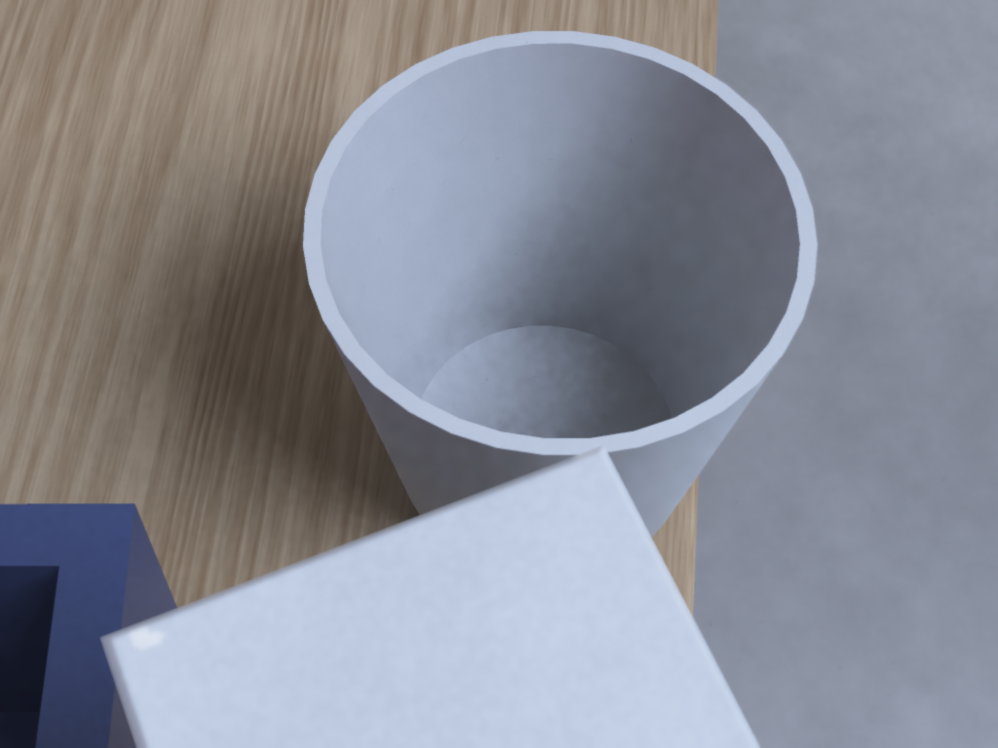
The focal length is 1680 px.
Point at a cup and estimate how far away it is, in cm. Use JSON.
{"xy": [557, 263], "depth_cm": 35.8}
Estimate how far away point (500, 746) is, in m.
0.128
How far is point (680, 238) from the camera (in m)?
0.335
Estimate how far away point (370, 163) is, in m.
0.309
